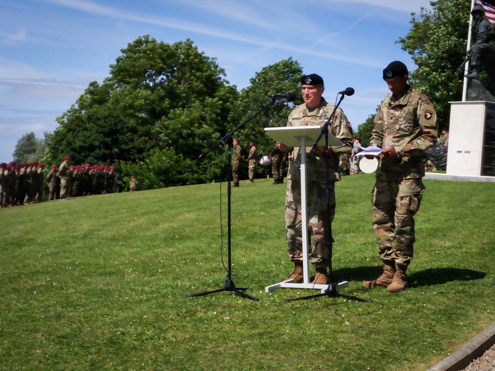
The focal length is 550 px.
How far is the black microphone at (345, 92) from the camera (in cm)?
624.2
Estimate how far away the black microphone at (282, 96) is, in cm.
613.7
